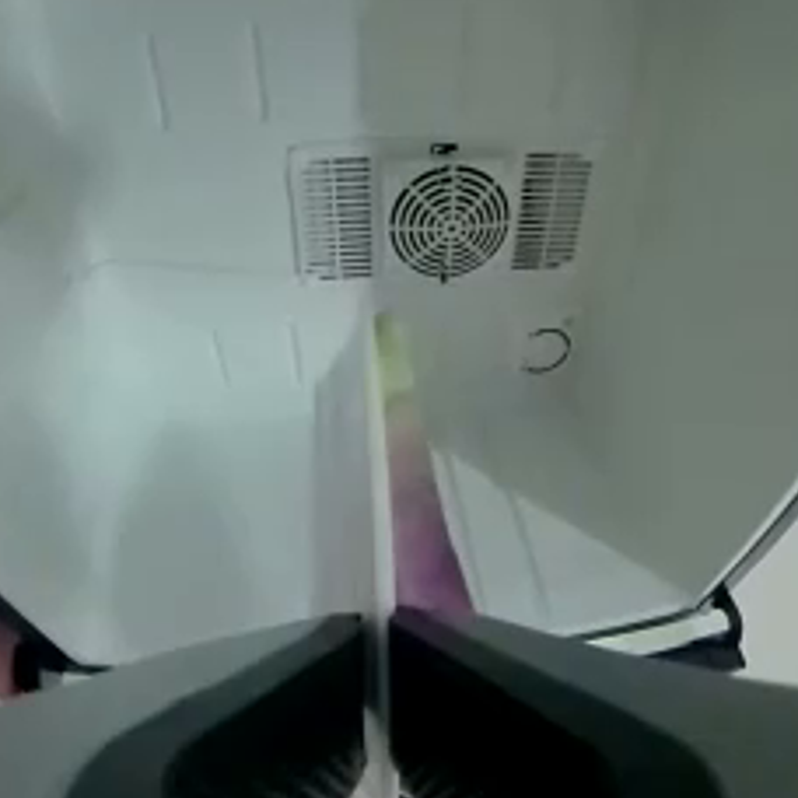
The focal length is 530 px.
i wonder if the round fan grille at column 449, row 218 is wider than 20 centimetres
No.
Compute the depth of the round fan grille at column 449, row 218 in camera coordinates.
Somewhere near 36.4 centimetres.
